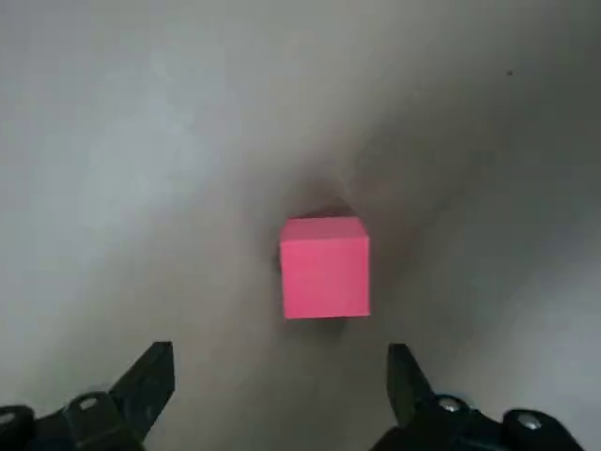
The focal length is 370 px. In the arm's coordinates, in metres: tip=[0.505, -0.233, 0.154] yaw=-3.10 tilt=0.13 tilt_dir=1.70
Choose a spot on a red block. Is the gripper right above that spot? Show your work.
Red block: pixel (324, 251)
Spot straight below the gripper: (290, 272)
Error right in the image ≈ 0.023 m
Error up in the image ≈ 0.015 m
Image right, in the arm's axes = (cos(yaw), sin(yaw)) = (cos(-3.10), sin(-3.10)) = (-0.999, -0.042)
Image up, in the arm's axes = (-sin(yaw), cos(yaw)) = (0.042, -0.999)
Move = error right * image right + error up * image up = 0.023 * (-0.999, -0.042) + 0.015 * (0.042, -0.999) = (-0.022, -0.016) m
New position = tip + move = (0.505, -0.233) + (-0.022, -0.016) = (0.483, -0.249) m
Distance to move = sqrt((-0.022)^2 + (-0.016)^2) = 0.027 m
Lined up (within 0.02 m)? 0.027 >= 0.02, so no
